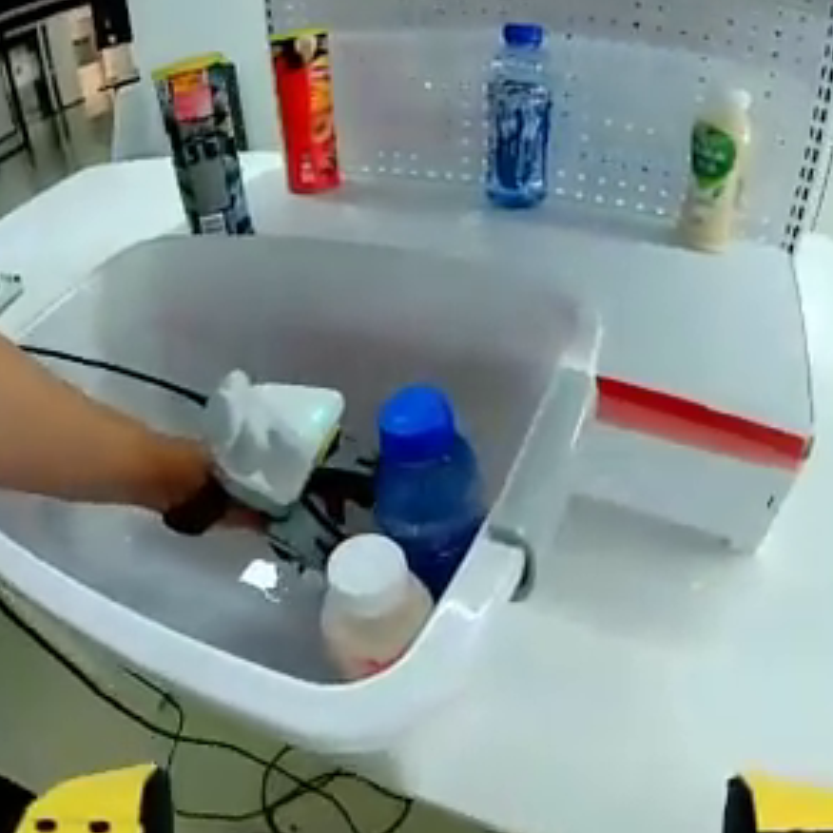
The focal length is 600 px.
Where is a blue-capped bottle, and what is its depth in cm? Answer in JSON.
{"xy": [420, 477], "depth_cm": 32.2}
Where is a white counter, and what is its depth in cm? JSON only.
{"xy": [711, 663], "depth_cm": 42.8}
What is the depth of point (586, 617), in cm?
46.3
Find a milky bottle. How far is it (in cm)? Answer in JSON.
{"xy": [369, 606], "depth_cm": 28.0}
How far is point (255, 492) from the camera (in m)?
0.35
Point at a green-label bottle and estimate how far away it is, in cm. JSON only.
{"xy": [720, 149], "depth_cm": 45.5}
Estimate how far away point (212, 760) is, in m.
1.09
